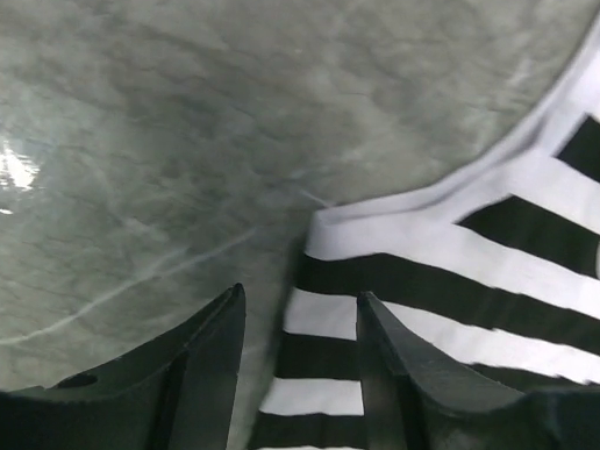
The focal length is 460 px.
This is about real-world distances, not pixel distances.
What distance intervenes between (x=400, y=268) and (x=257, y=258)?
57 millimetres

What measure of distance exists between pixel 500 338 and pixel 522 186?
0.078 meters

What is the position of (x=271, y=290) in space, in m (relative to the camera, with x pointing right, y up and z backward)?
(-0.010, -0.023, -0.161)

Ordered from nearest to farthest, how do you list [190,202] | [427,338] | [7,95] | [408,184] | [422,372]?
[422,372] < [7,95] < [190,202] < [408,184] < [427,338]

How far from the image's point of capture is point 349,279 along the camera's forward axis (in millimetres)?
169

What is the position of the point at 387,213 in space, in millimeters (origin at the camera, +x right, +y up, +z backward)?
(32, 4, -163)

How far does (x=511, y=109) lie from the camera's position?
16.1 cm

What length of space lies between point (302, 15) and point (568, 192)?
0.434 feet

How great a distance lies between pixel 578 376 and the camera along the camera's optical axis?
24.1cm

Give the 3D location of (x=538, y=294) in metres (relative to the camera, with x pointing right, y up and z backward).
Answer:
(0.112, -0.033, -0.207)

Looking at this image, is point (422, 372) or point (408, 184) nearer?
point (422, 372)

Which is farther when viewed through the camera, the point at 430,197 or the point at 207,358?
the point at 430,197

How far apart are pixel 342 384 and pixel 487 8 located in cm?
15.0

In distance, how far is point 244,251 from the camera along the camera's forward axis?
15.2 centimetres

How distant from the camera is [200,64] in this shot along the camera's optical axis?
4.94 inches

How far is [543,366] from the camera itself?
0.750 ft

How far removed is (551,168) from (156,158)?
148mm

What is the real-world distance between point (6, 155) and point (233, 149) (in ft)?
0.192

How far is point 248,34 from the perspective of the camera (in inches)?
4.96

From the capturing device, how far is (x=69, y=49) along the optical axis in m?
0.115

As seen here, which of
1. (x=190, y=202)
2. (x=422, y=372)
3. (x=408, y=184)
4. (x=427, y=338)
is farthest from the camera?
(x=427, y=338)

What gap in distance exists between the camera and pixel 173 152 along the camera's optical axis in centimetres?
13.2
